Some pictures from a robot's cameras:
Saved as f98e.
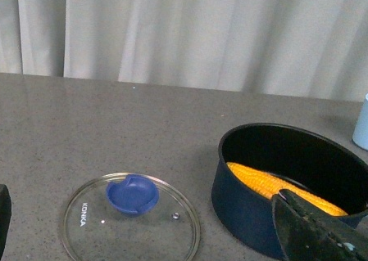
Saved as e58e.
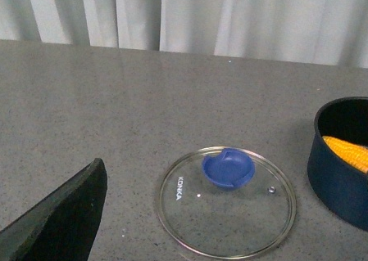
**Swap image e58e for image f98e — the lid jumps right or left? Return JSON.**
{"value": "left"}

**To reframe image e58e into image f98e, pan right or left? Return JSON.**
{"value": "right"}

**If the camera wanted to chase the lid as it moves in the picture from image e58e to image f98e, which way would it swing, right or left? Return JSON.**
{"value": "left"}

